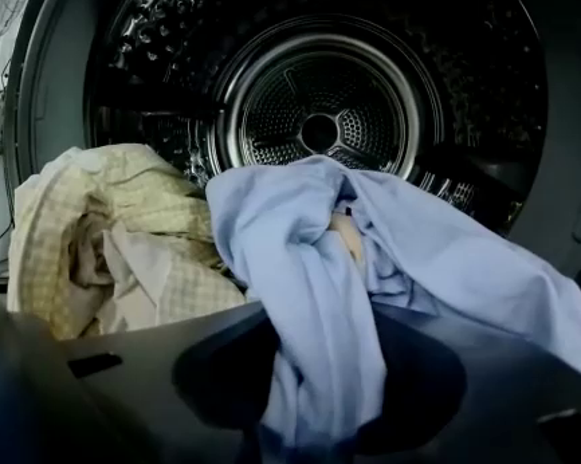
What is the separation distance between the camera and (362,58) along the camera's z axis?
1.117ft

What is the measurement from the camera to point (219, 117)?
454 millimetres

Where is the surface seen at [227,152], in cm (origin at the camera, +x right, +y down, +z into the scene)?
(-16.7, -20.1, 49.0)

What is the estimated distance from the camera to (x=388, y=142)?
1.369 feet

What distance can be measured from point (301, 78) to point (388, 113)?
231 millimetres

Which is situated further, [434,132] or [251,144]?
[251,144]

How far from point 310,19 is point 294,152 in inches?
12.82

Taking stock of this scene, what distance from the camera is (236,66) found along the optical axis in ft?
1.281

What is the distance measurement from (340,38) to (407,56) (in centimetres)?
16.1

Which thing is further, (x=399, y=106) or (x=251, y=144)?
(x=251, y=144)

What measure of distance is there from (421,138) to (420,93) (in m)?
0.106

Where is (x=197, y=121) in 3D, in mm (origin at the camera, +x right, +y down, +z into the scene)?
(-232, -258, 430)

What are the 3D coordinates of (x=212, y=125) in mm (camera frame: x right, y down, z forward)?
(-204, -261, 458)

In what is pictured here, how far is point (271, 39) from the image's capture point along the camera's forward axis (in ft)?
1.149

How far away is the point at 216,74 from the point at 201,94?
0.061m

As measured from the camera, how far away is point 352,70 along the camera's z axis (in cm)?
36.8

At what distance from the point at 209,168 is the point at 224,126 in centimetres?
11.3

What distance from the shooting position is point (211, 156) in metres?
0.485

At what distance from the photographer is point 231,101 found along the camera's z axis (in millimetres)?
440

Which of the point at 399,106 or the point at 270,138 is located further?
the point at 270,138

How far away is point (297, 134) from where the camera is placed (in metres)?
0.467
